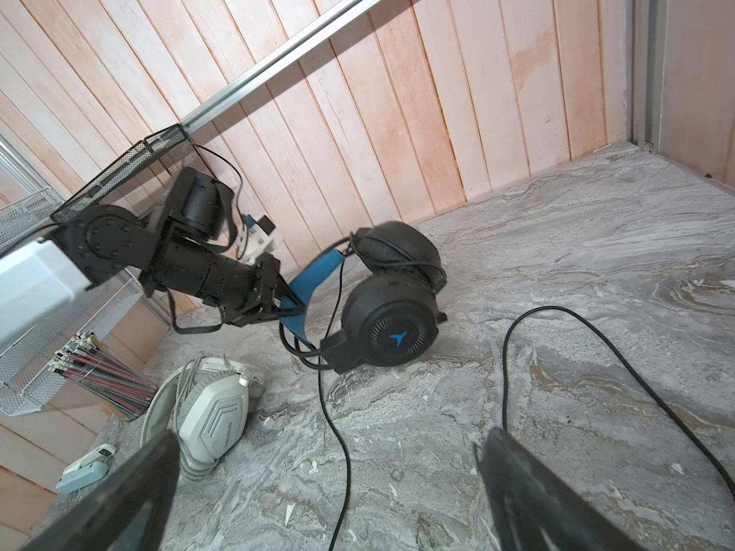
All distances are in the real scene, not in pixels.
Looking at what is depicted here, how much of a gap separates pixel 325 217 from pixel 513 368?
1.623 ft

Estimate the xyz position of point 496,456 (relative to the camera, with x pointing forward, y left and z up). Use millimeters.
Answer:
(99, -38, -51)

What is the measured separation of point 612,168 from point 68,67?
1023 mm

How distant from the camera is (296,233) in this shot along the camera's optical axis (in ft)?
2.447

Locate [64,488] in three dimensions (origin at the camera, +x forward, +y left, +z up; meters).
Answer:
(0.502, 0.554, -0.366)

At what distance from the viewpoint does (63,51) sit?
21.14 inches

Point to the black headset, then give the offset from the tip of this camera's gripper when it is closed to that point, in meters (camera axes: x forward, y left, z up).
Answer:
(391,328), offset (0.208, -0.033, 0.001)

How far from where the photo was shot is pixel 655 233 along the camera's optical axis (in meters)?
0.416

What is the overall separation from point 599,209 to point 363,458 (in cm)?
45.2

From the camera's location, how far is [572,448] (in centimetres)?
29.3

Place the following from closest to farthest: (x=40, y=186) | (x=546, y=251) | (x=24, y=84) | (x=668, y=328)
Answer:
(x=668, y=328)
(x=546, y=251)
(x=24, y=84)
(x=40, y=186)

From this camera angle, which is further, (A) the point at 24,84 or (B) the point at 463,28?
(A) the point at 24,84

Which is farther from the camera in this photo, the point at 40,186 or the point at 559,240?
the point at 40,186

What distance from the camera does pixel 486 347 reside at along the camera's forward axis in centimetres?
39.4

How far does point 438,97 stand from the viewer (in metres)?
0.577

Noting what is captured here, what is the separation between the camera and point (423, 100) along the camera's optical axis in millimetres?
580

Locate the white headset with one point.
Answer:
(215,419)

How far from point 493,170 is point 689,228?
0.304 meters

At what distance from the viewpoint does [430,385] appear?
387 mm
